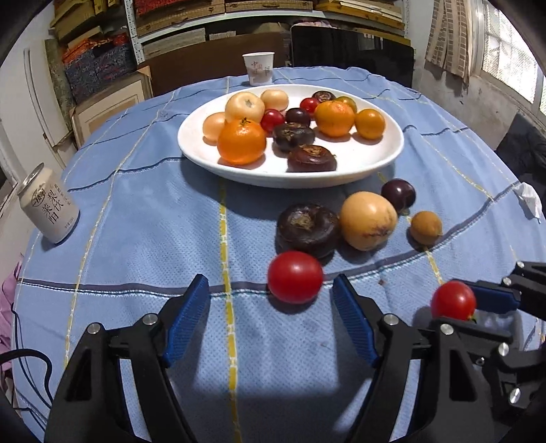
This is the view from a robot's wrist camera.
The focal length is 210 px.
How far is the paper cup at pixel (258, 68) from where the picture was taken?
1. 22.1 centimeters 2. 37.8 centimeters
2
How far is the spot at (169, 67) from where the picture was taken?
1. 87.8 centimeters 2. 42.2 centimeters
1
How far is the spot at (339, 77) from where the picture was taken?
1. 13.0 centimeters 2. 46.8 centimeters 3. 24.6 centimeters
2
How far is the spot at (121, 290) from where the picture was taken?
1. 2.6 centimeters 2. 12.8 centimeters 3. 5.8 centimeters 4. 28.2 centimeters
2
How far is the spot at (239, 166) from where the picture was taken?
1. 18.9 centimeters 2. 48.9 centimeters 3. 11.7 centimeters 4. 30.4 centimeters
1
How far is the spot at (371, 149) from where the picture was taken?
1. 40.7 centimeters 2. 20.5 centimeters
2
